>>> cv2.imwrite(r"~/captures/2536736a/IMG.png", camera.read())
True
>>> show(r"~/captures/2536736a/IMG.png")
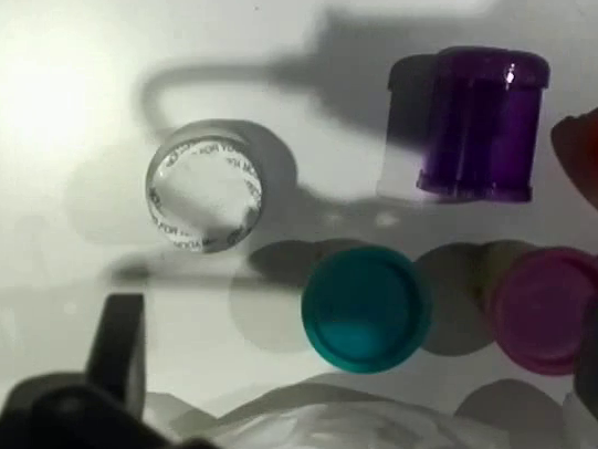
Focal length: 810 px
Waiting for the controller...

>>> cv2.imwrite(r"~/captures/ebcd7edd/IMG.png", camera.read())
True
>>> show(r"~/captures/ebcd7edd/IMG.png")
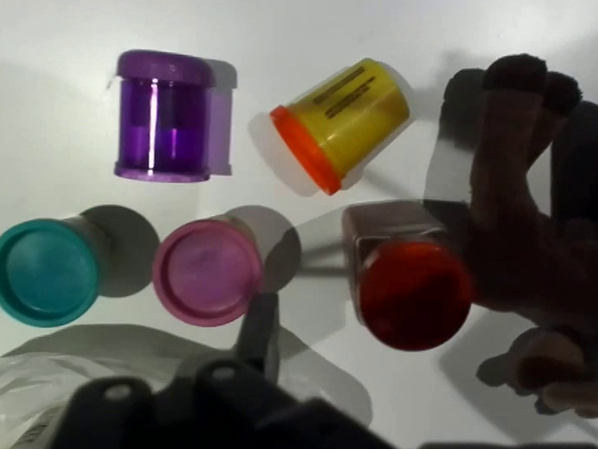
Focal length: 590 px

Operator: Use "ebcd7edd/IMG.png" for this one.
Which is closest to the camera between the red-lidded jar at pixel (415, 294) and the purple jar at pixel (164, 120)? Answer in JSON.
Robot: {"value": "red-lidded jar"}
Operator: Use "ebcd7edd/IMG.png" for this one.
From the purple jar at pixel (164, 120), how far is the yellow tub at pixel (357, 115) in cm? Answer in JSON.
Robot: {"value_cm": 8.9}
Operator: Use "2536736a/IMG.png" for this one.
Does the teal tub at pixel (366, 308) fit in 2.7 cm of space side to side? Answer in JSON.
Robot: {"value": false}
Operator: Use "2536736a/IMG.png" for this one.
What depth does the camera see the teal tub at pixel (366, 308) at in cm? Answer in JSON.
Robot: {"value_cm": 32.0}
